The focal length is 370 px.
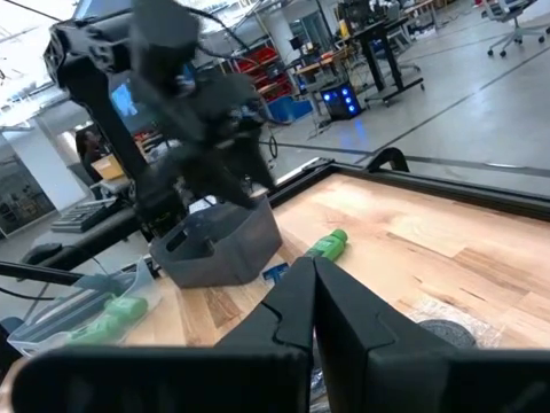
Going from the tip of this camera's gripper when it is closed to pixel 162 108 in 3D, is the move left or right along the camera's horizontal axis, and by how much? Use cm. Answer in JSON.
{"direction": "left", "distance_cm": 13.6}

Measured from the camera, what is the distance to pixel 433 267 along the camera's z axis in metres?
0.404

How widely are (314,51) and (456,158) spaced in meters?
3.003

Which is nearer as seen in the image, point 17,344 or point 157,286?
point 17,344

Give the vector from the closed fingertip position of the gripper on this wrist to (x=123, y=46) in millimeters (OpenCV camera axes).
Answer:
(-178, -195, 299)

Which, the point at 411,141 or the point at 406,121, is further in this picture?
the point at 406,121

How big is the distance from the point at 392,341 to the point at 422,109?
4.321 meters

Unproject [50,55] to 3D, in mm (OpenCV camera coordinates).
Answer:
(-362, -243, 597)

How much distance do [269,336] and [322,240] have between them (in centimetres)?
47.2

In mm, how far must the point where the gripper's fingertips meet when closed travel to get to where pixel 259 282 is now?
441

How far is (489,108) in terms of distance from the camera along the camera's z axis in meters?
3.331

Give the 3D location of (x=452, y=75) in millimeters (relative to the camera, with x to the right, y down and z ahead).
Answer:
(2246, -1664, 4676)

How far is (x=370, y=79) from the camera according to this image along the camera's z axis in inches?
200.14

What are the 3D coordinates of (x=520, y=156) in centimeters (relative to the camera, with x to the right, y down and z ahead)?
(159.9, -32.4, 238.8)

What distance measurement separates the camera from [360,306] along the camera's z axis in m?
0.072

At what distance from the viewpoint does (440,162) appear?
9.277 feet

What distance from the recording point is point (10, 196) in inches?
185.20

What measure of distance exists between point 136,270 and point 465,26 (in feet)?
20.745

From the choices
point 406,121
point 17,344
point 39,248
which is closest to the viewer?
point 17,344

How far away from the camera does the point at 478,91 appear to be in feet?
12.614

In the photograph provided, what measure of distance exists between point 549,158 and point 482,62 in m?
2.899

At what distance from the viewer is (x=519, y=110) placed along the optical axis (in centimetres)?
302.8

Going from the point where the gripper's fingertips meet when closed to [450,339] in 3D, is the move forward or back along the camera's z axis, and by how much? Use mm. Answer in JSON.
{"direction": "forward", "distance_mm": 199}

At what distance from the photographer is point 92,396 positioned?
0.034 metres

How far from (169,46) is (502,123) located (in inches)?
128.78

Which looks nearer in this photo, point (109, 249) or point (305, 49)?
point (109, 249)

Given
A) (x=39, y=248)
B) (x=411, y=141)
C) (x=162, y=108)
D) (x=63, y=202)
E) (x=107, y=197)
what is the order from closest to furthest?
(x=162, y=108), (x=39, y=248), (x=107, y=197), (x=411, y=141), (x=63, y=202)
